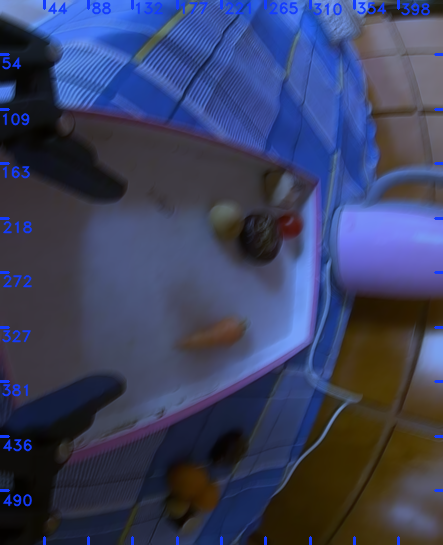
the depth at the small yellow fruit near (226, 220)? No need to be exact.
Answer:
~19 cm
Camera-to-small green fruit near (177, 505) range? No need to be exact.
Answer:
~21 cm
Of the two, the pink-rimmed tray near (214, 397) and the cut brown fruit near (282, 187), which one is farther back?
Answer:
the cut brown fruit
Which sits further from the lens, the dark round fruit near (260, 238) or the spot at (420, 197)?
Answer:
the spot at (420, 197)
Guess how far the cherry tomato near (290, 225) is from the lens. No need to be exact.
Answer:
~27 cm
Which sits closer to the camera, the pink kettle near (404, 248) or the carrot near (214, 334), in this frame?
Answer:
the carrot
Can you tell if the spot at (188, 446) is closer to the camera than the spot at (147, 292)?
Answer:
no
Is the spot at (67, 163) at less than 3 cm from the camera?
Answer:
no
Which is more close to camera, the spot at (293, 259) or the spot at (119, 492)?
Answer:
the spot at (119, 492)
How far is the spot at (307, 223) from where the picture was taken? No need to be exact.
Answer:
~30 cm
